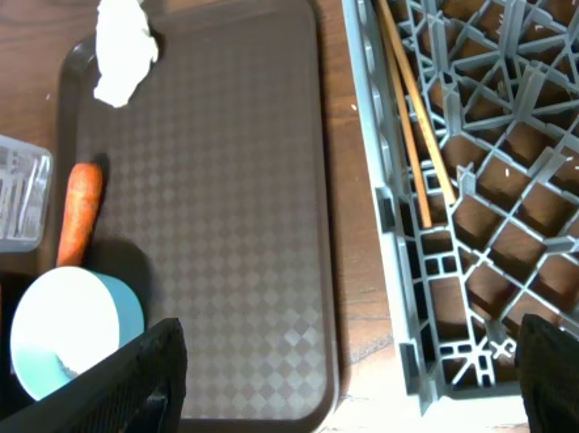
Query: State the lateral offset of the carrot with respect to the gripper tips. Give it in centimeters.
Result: left: 27.0
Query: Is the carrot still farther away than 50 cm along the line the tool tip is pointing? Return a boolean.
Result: false
